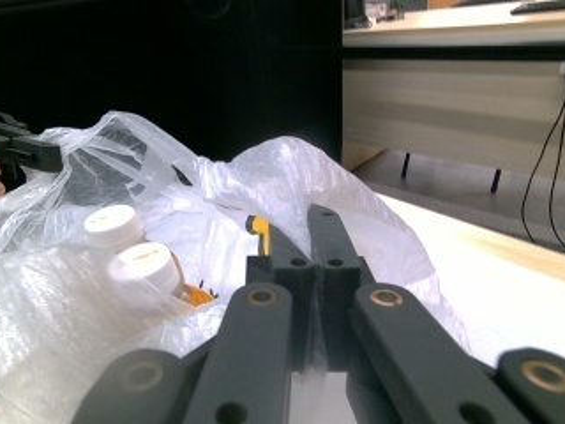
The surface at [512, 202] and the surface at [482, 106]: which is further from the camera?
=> The surface at [512, 202], it's more distant.
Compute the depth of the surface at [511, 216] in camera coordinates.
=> I'd estimate 161 centimetres.
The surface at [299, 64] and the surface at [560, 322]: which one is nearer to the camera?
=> The surface at [560, 322] is closest.
